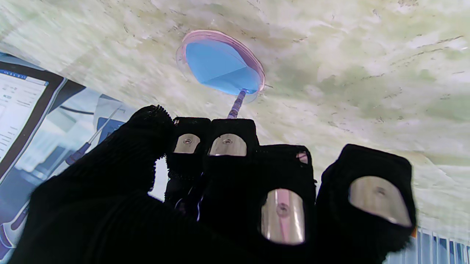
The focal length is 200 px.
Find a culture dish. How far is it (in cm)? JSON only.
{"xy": [255, 66], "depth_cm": 17.7}
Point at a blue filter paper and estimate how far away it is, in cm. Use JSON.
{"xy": [220, 68], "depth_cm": 19.8}
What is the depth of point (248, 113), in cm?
26.8
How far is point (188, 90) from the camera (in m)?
0.284
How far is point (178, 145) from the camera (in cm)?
9.2
